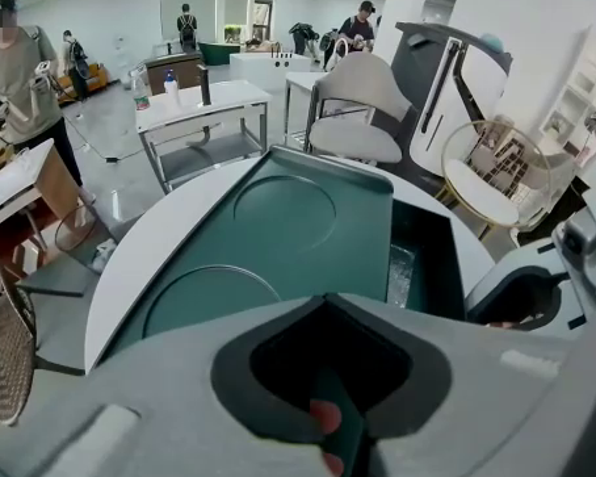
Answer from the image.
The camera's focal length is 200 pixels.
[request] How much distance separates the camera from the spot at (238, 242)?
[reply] 13.8 cm
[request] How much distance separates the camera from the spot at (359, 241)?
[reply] 14.7 cm
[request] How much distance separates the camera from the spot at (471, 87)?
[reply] 59.4 cm
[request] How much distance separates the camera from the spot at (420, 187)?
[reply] 115.9 cm
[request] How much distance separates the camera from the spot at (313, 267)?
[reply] 13.3 cm
